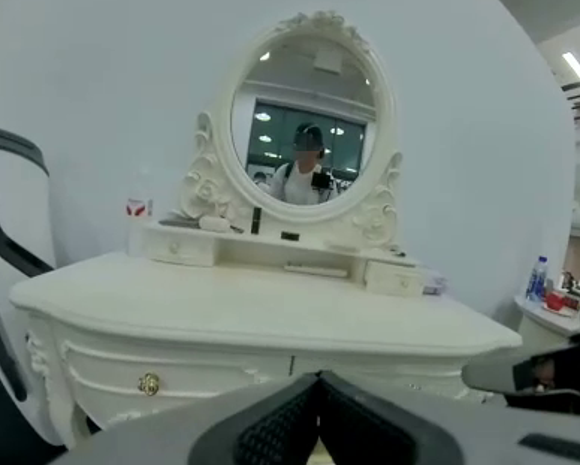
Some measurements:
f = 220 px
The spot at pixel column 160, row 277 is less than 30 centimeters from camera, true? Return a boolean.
False
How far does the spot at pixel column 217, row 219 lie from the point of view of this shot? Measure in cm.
It's roughly 53.9 centimeters from the lens.
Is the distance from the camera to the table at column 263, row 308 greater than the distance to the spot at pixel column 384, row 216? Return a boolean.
False
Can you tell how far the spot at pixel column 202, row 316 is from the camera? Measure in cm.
That's 29.8 centimeters.
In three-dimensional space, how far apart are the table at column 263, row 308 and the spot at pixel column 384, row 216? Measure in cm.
About 48.8 centimeters apart.
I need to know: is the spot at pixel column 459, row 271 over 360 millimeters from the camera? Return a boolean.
True
